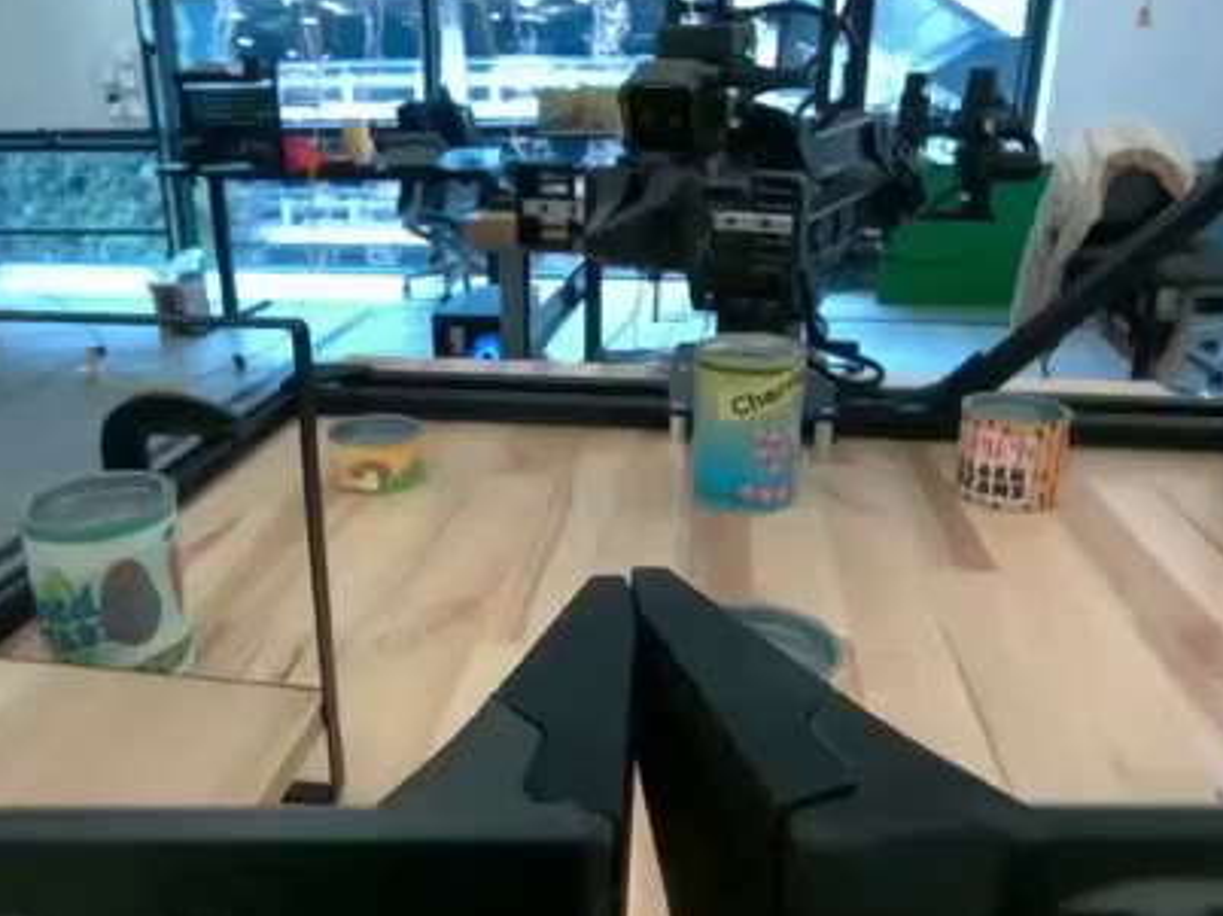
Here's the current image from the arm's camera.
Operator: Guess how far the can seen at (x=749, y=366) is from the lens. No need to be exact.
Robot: Estimated at 58 centimeters.
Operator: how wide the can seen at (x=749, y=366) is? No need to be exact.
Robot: The can seen at (x=749, y=366): about 6 centimeters.
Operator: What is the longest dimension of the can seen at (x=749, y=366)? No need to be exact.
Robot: I'd put the can seen at (x=749, y=366) at 11 centimeters.
